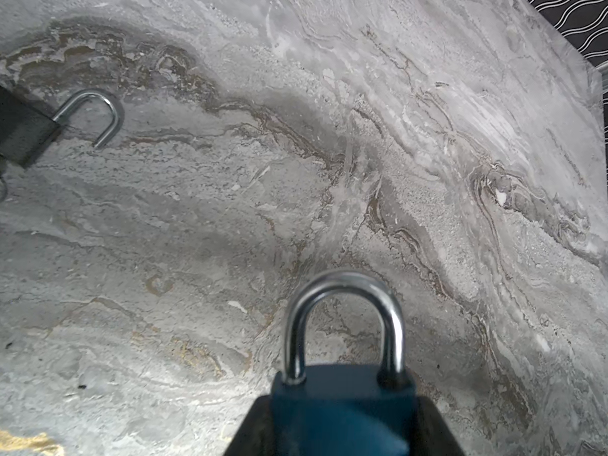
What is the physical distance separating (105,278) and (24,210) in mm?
52

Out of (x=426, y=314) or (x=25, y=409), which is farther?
(x=426, y=314)

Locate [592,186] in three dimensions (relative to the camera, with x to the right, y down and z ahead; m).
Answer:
(0.471, -0.064, 0.488)

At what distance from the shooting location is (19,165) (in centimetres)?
19.8

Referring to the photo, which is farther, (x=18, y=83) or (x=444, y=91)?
(x=444, y=91)

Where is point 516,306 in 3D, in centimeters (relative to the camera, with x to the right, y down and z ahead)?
(25.6, 8.8, 37.1)

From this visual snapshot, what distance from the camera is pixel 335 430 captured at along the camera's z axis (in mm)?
79

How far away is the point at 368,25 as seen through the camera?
12.69 inches

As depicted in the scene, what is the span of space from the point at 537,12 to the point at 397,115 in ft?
1.240

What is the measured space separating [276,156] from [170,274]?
0.357 feet

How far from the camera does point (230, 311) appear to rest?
0.239 m

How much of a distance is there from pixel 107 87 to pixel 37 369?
15.5 centimetres

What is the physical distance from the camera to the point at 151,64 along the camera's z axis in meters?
0.237

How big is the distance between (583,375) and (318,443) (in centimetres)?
52.5

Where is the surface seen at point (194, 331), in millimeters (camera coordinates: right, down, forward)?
(-69, 62, 228)

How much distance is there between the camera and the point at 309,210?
0.273 meters

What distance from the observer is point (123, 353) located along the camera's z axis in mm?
212

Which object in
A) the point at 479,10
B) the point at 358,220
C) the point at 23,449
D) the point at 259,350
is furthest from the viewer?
the point at 479,10

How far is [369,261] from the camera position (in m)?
0.291

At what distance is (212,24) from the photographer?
0.845 feet

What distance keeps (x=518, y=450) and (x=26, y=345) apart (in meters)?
0.443

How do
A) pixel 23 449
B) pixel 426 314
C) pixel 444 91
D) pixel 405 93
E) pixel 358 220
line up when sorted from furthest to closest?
pixel 444 91, pixel 405 93, pixel 426 314, pixel 358 220, pixel 23 449
